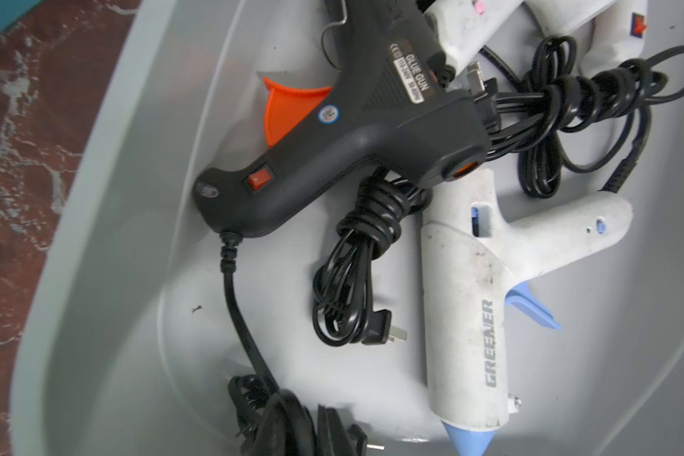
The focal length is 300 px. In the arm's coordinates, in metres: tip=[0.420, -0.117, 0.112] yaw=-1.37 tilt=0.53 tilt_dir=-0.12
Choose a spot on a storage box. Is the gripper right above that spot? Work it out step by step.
Storage box: at (30, 355)
Going straight down, the gripper lands at: (301, 420)
Error right in the image ≈ -0.080 m
Error up in the image ≈ 0.023 m
Image right, in the arm's axes = (cos(yaw), sin(yaw)) = (cos(-1.37), sin(-1.37)) = (0.199, -0.980)
Image up, in the arm's axes = (-sin(yaw), cos(yaw)) = (0.980, 0.199)
Move = error right · image right + error up · image up = -0.080 · (0.199, -0.980) + 0.023 · (0.980, 0.199) = (0.007, 0.083) m
New position = tip + move = (0.420, -0.117) + (0.007, 0.083) = (0.427, -0.034) m
Length of the move = √(0.007² + 0.083²) = 0.083 m
Lined up (within 0.02 m)? 0.083 ≥ 0.02, so no
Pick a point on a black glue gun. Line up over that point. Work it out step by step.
Black glue gun: at (381, 128)
Going straight down, the gripper lands at: (301, 420)
Error right in the image ≈ 0.046 m
Error up in the image ≈ 0.107 m
Image right, in the arm's axes = (cos(yaw), sin(yaw)) = (cos(-1.37), sin(-1.37)) = (0.199, -0.980)
Image up, in the arm's axes = (-sin(yaw), cos(yaw)) = (0.980, 0.199)
Move = error right · image right + error up · image up = 0.046 · (0.199, -0.980) + 0.107 · (0.980, 0.199) = (0.114, -0.024) m
New position = tip + move = (0.420, -0.117) + (0.114, -0.024) = (0.534, -0.141) m
Length of the move = √(0.114² + (-0.024)²) = 0.116 m
Already lined up (within 0.02 m)? 0.116 ≥ 0.02, so no
